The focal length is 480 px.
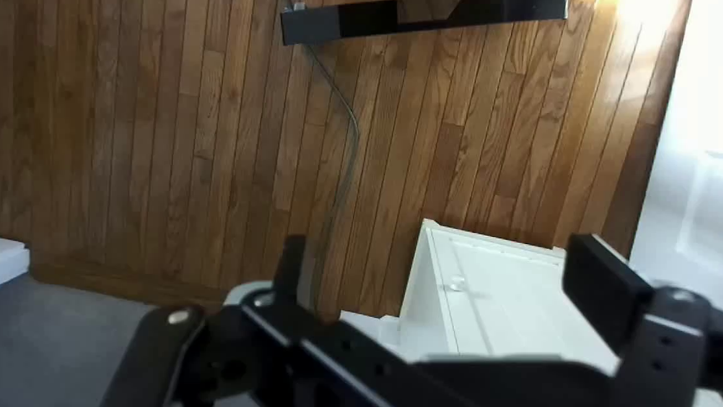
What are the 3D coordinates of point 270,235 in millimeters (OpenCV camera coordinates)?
(-258, 90, 1342)

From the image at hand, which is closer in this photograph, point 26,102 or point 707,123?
point 707,123

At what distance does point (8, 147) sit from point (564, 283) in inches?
64.68

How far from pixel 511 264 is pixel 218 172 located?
0.803m

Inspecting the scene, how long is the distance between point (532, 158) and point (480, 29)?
1.164 feet

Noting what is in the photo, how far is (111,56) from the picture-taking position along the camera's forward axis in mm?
1269

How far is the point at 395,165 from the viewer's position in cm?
127.0

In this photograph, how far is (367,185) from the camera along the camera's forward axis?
1.288 meters

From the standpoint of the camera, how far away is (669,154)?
1.199 m

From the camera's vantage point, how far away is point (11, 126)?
1349mm

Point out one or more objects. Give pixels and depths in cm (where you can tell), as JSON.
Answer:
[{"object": "floor", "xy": [144, 124], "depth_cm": 130.5}, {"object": "cabinet", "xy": [508, 293], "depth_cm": 89.8}, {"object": "cable", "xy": [355, 133]}]

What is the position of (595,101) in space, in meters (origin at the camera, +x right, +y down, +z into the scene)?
(0.589, -0.257, 1.214)

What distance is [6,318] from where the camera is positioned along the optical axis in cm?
150.0

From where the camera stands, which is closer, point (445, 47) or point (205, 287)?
point (445, 47)

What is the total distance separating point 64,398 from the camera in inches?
59.91

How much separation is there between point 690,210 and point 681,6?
0.494 m

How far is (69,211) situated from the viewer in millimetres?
1392
